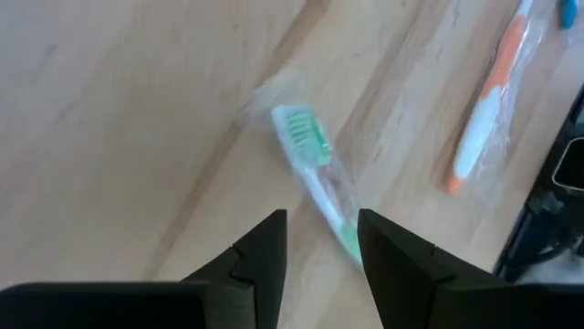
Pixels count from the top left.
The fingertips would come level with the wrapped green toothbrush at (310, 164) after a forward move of 3.7 cm.
